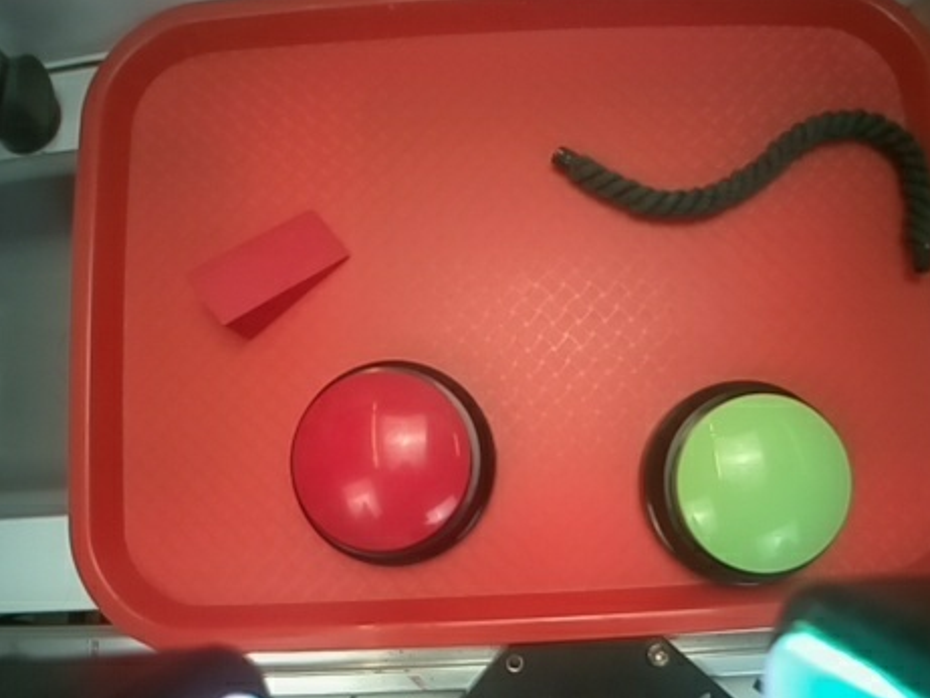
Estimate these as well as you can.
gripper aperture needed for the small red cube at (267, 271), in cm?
I'd estimate 3.4 centimeters.
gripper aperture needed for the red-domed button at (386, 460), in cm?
I'd estimate 8.3 centimeters.
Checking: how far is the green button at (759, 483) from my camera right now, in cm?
26.4 centimeters from the camera.
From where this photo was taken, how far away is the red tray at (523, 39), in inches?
Looks like 12.3 inches.
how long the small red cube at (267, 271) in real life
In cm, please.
That's around 6.6 centimeters.
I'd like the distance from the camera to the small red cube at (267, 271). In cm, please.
Somewhere near 28.9 centimeters.
